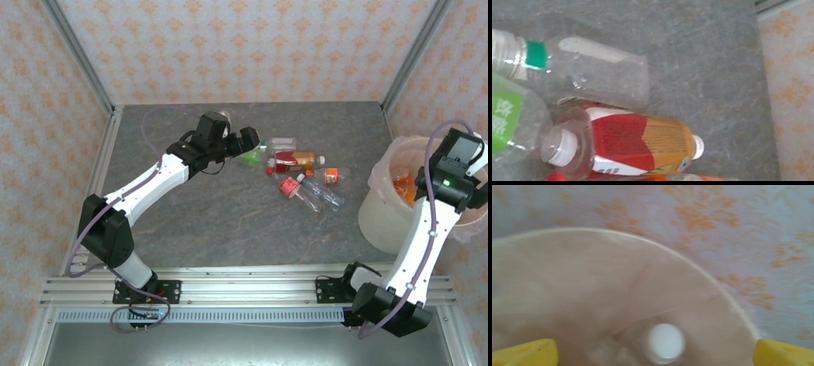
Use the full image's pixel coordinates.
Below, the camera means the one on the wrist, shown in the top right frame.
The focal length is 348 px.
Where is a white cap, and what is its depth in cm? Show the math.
Pixel: (561, 147)
Edges: (550, 164), (567, 130)
Apparent size = √((567 - 550)² + (164 - 130)²) = 38 px
Actual size ≈ 3.3 cm
Distance from the camera = focal length · actual size / apparent size = 348 · 3.3 / 38 = 30.2 cm
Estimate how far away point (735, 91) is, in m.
0.58
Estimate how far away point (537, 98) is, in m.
0.27
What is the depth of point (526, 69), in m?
0.28
